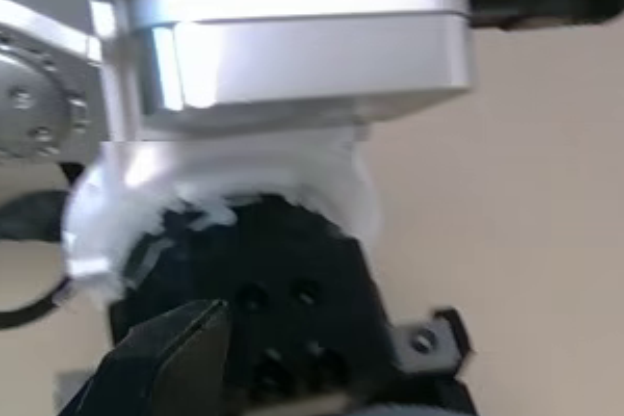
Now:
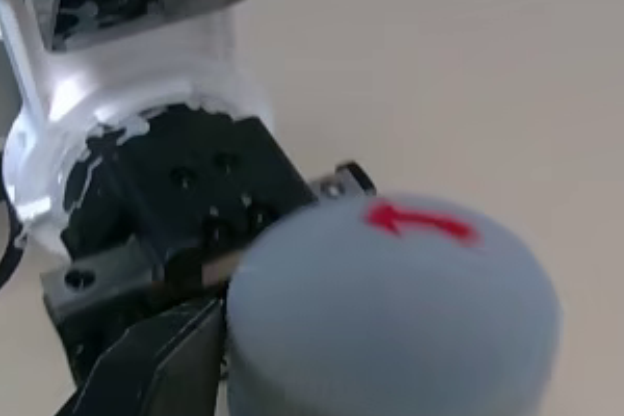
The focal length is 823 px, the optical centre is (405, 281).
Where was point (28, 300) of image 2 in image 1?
[60, 326]
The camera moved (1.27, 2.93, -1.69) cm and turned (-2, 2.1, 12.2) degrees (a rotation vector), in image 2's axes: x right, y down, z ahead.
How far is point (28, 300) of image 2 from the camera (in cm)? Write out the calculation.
Same point in image 1: (60, 326)
Lens distortion: small
With the camera's turn undone = (60, 326) rotated by (2, -2.1, -12.2) degrees = (40, 374)
Disparity in y = 374 − 300 = 74 px
Pixels from centre = 374 − 281 = 93 px
Depth = (focal length × move down − pixels from centre × move ahead) / disparity = (823 × 2.93 − 93 × (-1.69)) / 74 = (2411.39 − (-157.17)) / 74 = 2568.56 / 74 = 34.7 cm
